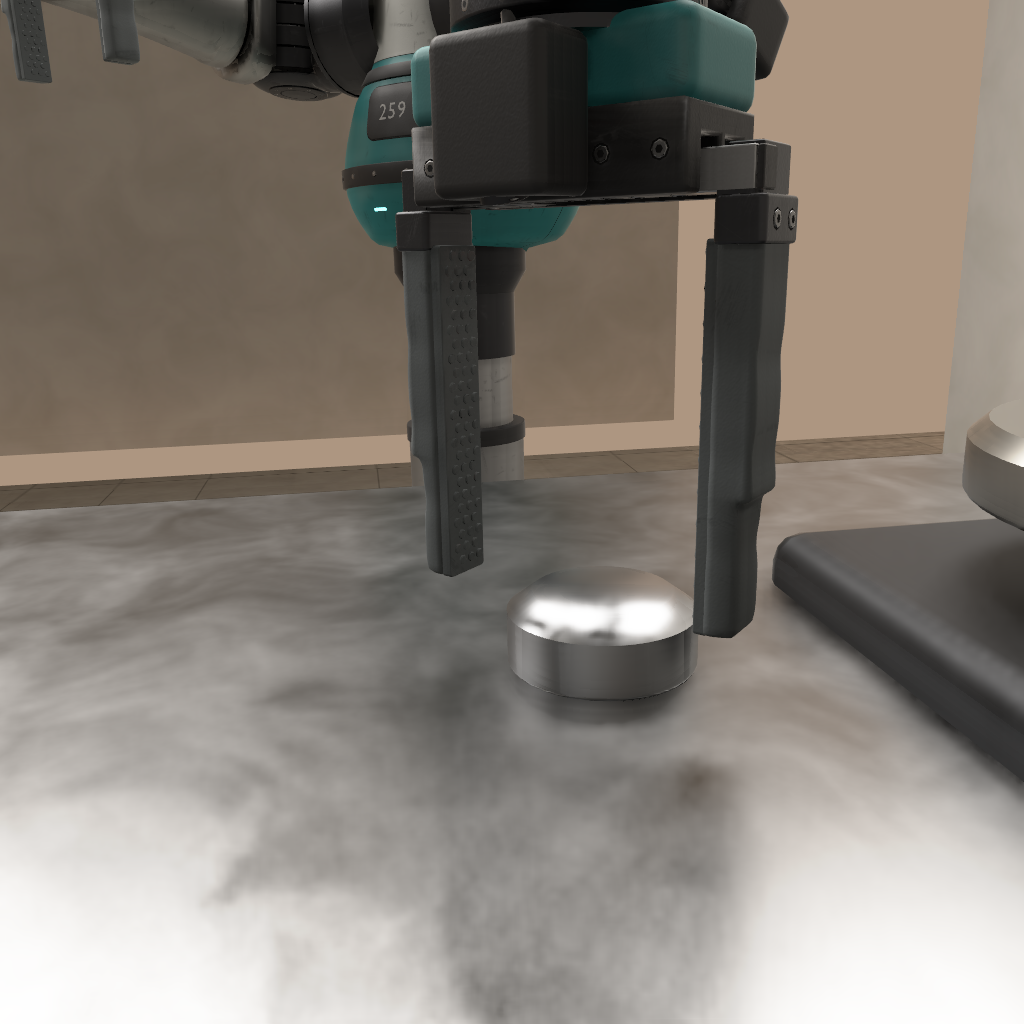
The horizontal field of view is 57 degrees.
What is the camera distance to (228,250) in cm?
501.4

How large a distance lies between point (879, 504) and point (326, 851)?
35.2 cm

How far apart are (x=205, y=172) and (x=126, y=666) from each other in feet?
16.915

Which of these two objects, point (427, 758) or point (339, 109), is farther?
point (339, 109)

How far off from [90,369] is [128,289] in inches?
18.97

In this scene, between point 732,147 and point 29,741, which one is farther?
point 29,741

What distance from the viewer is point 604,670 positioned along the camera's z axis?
26.8 cm

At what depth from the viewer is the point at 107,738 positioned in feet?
0.847

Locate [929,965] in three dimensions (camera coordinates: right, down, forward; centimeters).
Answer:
(7.6, 8.3, 17.1)

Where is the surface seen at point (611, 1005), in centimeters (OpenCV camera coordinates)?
(1.7, 8.6, 16.3)

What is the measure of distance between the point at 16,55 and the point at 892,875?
62.1 cm

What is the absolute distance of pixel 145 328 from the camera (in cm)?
505.0

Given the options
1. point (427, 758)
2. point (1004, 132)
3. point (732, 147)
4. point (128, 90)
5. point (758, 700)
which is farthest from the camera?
point (128, 90)

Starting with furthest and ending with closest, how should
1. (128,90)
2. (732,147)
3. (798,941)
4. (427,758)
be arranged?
(128,90), (427,758), (732,147), (798,941)

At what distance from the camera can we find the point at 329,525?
0.454 meters

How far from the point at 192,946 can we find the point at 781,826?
0.417 feet

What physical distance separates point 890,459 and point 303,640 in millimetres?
391

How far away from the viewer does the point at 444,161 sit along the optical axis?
0.219 meters

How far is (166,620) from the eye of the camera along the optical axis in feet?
1.118

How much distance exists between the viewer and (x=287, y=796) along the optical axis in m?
0.229

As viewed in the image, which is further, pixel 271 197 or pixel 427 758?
pixel 271 197

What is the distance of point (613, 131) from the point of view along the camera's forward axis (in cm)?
21.6

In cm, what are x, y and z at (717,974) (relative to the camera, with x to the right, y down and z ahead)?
(3.7, 8.4, 17.0)
